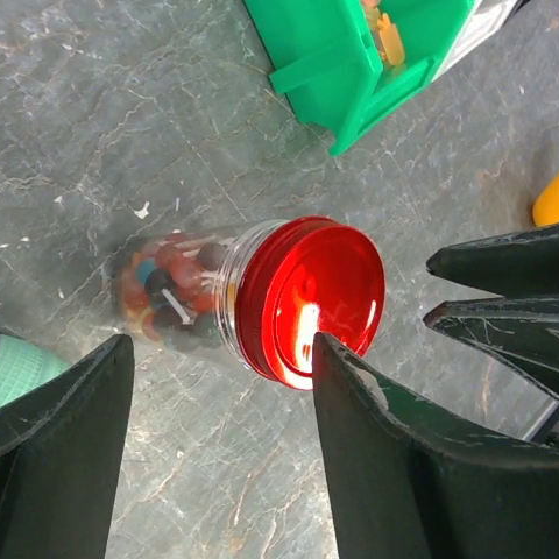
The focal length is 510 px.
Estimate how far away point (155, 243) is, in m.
0.26
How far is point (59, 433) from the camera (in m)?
0.08
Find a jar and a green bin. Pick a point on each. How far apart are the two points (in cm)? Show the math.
Jar: at (231, 291), depth ≈ 17.7 cm
Green bin: at (333, 80), depth ≈ 29.4 cm
Difference in the image plane ≈ 13.6 cm
Depth difference = 29.4 − 17.7 = 11.7 cm
Distance = √(difference in the image plane² + depth difference²) = √(13.6² + 11.7²) = 17.9 cm
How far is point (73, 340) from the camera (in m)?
0.26
